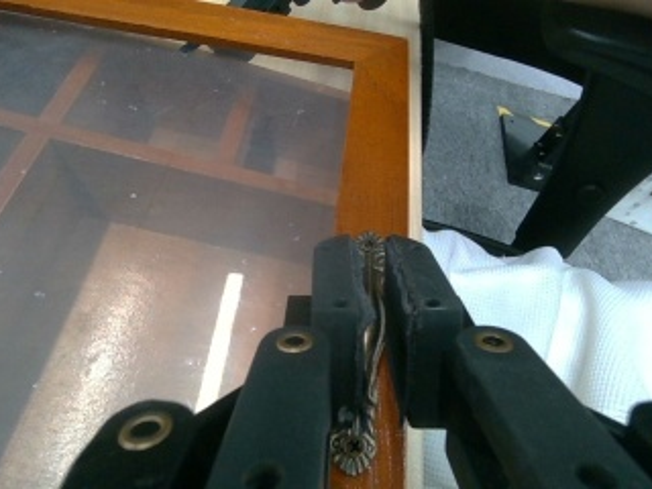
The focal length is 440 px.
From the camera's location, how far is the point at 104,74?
18.2 centimetres

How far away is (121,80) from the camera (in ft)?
0.595

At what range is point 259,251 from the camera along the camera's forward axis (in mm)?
158

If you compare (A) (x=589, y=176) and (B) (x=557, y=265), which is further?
(A) (x=589, y=176)

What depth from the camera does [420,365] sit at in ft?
0.254

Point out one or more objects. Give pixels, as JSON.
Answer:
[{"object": "small brass handle", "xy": [367, 267]}, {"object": "glass lid", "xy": [98, 204]}]

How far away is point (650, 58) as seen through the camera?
286 millimetres

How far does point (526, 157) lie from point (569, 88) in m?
0.552

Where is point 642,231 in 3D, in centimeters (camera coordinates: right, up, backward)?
(95.3, 4.0, -131.9)

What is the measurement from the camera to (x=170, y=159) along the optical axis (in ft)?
0.555

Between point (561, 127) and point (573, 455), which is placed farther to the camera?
point (561, 127)

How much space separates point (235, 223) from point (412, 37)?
0.269m

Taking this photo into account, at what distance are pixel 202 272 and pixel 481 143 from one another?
142.6 cm

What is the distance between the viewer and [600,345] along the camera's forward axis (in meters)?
0.262

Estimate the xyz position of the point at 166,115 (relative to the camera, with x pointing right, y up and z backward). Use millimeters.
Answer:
(-64, 52, -177)

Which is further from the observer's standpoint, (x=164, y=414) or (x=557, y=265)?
(x=557, y=265)

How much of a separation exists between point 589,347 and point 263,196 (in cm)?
22.1

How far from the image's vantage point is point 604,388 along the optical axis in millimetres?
245
